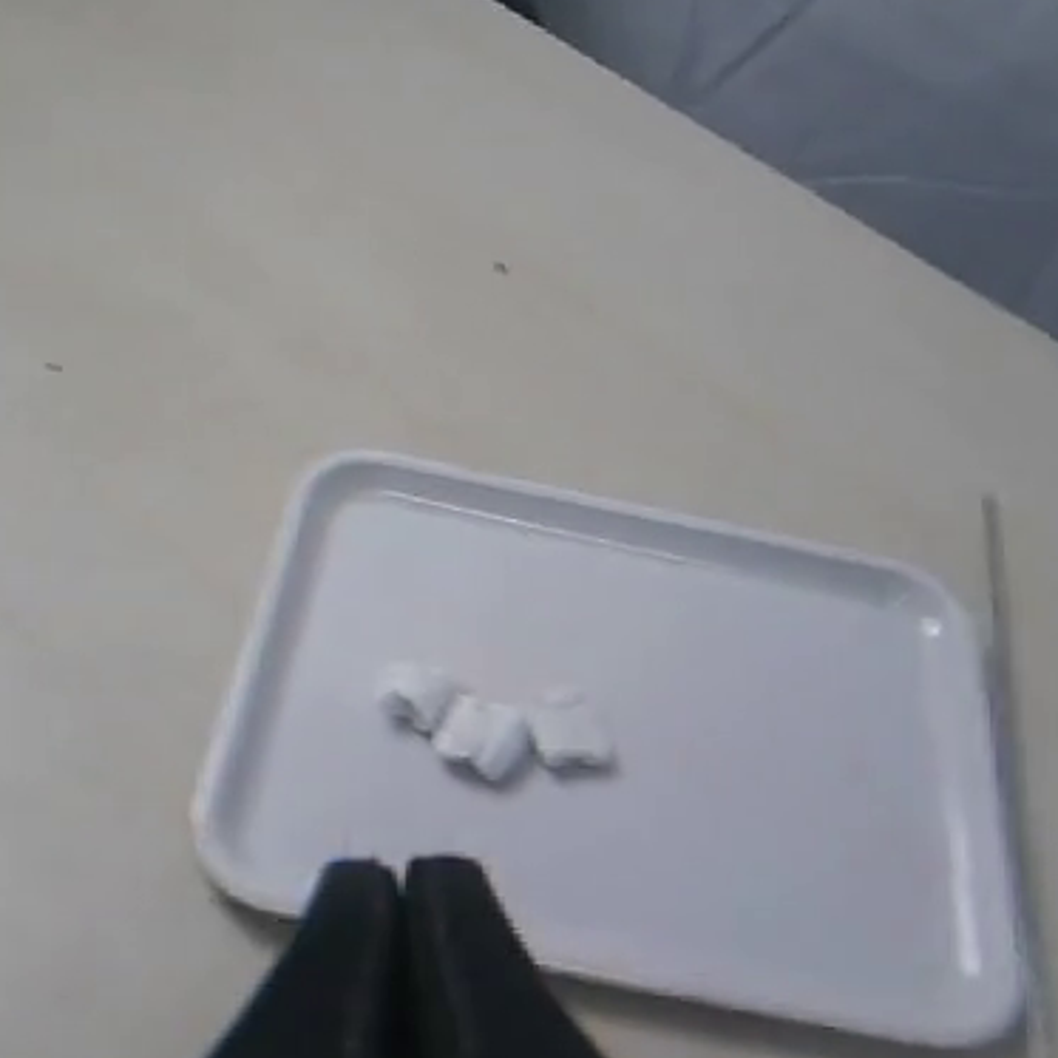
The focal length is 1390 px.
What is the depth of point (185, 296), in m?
0.591
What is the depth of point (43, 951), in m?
0.396
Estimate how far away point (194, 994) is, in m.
0.394
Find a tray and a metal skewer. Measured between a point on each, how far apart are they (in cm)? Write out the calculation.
Tray: at (789, 852), depth ≈ 45.4 cm
Metal skewer: at (1011, 753), depth ≈ 49.7 cm
Gap in the image plane ≈ 9.3 cm
Depth gap = 49.7 − 45.4 = 4.3 cm
Straight-line distance = √(gap in the image plane² + depth gap²) = √(9.3² + 4.3²) = 10.2 cm
